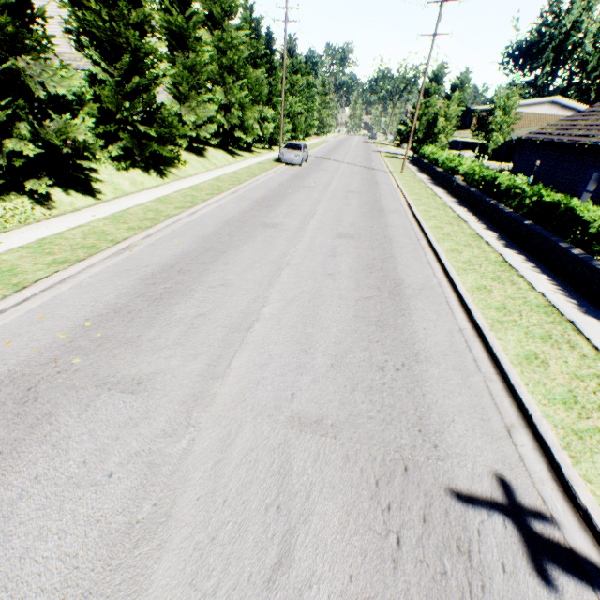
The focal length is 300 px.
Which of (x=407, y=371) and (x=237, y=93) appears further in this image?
(x=237, y=93)

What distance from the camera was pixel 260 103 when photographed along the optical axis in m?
28.1

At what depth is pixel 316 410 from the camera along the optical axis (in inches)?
161

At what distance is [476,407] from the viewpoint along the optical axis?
4391mm

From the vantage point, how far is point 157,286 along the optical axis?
6562 millimetres

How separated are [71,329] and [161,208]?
7.33 meters

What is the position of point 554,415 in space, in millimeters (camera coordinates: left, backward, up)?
(-3586, -4227, -1631)

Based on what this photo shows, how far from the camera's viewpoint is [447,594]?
257cm

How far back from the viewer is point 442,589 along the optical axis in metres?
2.60

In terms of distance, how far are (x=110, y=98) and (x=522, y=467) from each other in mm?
16687

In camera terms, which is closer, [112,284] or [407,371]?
[407,371]

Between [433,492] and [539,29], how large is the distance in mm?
85767

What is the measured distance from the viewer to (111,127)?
12.7 metres

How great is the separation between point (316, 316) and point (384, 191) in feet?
49.3

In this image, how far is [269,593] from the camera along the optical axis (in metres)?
2.48

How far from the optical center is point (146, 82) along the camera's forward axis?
12.8 metres

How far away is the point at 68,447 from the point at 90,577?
1406 millimetres

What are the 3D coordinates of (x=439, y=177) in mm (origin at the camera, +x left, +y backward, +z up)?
(-10862, -23406, 9545)

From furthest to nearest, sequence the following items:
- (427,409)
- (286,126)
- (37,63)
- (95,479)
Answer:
1. (286,126)
2. (37,63)
3. (427,409)
4. (95,479)

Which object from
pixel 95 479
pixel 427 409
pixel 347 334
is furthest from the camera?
pixel 347 334

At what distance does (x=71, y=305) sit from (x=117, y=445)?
3.58 meters

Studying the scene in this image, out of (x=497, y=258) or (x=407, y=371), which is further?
(x=497, y=258)

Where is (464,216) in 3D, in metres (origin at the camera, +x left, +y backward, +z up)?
(-7.78, -14.18, 3.97)
